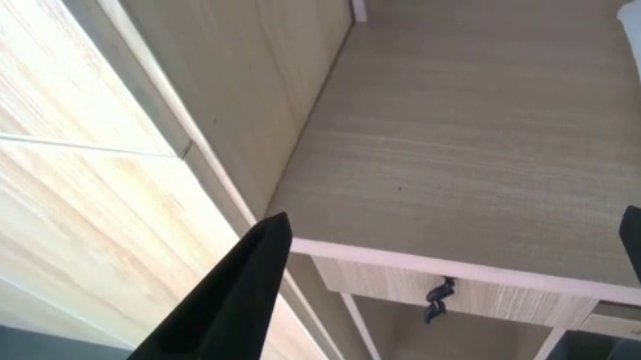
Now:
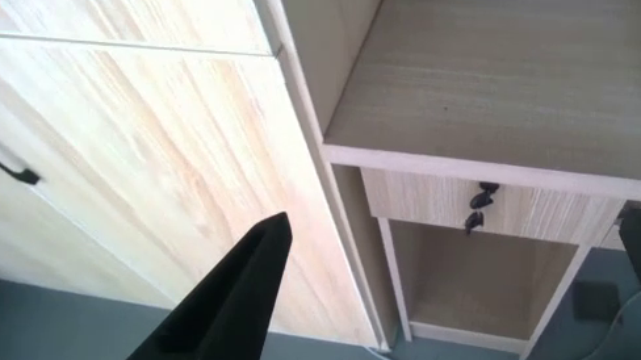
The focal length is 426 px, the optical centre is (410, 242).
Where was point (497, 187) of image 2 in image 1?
[457, 281]
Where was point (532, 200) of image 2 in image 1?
[498, 292]
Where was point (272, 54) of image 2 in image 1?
[177, 155]
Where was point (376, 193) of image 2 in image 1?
[330, 274]
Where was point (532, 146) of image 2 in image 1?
[498, 238]
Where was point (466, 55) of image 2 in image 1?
[431, 119]
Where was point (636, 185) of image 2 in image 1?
[610, 288]
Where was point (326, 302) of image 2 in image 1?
[293, 359]
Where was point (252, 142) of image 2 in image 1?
[178, 230]
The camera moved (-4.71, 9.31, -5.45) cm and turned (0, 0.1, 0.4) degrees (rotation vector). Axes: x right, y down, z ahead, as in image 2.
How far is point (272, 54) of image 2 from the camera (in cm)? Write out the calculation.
In image 1: (177, 155)
Lens distortion: small
Without the rotation = (177, 155) rotated by (0, -0.1, -0.4) degrees = (175, 157)
Parallax in y = 157 - 54 = 103 px
Pixels from centre = 157 - 242 = -85 px
Depth = (focal length · move down - pixels from centre · move ahead) / parallax = (426 · 9.31 - (-85) · (-5.45)) / 103 = (3966.06 - 463.25) / 103 = 3502.81 / 103 = 34.0 cm
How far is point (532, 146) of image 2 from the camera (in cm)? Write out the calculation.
In image 1: (498, 238)
Lens distortion: small
Without the rotation = (498, 238) rotated by (0, -0.1, -0.4) degrees = (497, 237)
Parallax in y = 237 - 146 = 91 px
Pixels from centre = 237 - 242 = -5 px
Depth = (focal length · move down - pixels from centre · move ahead) / parallax = (426 · 9.31 - (-5) · (-5.45)) / 91 = (3966.06 - 27.25) / 91 = 3938.81 / 91 = 43.3 cm
